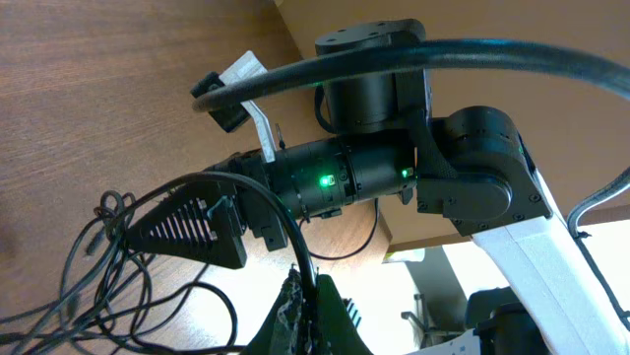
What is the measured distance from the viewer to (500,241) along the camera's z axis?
0.24 meters

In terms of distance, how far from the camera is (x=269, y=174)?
22.6 centimetres

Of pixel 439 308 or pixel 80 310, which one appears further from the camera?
pixel 439 308

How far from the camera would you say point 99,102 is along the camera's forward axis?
443mm

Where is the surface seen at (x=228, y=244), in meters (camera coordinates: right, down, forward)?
(-0.055, 0.042, 0.203)

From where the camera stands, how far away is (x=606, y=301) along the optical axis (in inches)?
10.12

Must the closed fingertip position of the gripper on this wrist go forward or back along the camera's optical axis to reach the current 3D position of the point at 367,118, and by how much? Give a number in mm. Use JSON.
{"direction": "forward", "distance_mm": 112}

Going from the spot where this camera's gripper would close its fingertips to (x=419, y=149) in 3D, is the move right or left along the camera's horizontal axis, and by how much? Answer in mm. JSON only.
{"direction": "right", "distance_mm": 69}

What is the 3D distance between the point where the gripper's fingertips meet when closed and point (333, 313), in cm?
2.6

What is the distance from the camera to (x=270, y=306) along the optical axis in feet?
1.87

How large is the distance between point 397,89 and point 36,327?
0.41 meters

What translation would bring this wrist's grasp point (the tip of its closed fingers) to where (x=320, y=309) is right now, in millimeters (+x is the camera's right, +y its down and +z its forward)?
(2, -4, -24)

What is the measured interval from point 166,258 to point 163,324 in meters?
0.09

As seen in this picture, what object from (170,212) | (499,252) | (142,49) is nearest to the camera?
(170,212)

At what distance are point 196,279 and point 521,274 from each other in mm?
416

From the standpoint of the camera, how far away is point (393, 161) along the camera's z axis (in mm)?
227

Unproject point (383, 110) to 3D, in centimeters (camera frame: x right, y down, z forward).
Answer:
(4.3, -4.3, 20.5)

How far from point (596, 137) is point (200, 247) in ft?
2.80

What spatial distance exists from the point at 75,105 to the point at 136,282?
24.7 cm

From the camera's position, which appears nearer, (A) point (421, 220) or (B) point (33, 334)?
(B) point (33, 334)

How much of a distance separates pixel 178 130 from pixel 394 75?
1.419 ft

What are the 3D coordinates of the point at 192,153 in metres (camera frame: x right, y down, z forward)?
(-0.208, -0.041, 0.537)

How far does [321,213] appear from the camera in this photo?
0.808ft

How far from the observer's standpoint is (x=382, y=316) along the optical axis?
2.40 m

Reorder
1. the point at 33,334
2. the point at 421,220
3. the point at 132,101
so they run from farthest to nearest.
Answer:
the point at 421,220
the point at 132,101
the point at 33,334

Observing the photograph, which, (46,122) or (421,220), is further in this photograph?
(421,220)

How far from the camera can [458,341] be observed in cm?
38.4
